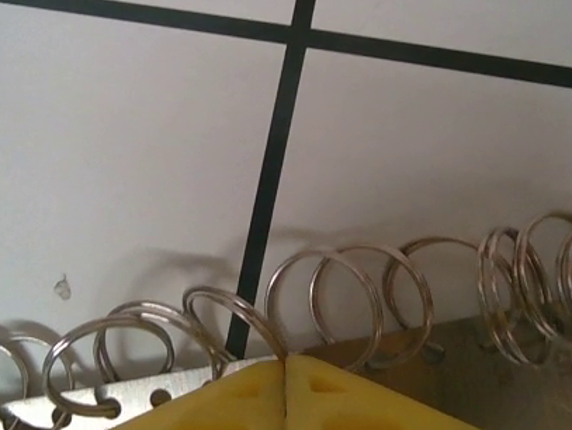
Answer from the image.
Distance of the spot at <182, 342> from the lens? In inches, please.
Looks like 4.3 in.
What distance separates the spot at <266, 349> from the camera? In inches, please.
Roughly 4.2 in.
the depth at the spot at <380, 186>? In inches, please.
4.1 in or so.
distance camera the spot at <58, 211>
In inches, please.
I'd estimate 4.4 in.
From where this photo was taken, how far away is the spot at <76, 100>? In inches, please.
It's about 4.5 in away.
